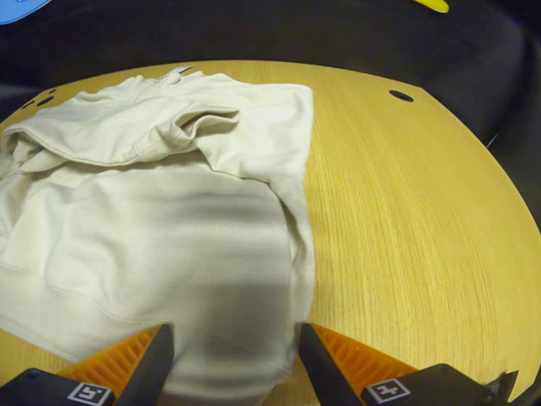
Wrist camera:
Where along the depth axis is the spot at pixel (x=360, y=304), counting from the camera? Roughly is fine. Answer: Roughly 6 inches
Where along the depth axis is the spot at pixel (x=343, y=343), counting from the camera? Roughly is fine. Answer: Roughly 4 inches
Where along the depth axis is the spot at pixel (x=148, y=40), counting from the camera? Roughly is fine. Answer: Roughly 17 inches
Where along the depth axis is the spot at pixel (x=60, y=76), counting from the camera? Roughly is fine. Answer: Roughly 18 inches
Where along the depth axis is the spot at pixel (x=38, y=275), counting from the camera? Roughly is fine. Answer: Roughly 5 inches
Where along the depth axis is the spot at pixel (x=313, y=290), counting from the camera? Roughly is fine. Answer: Roughly 6 inches
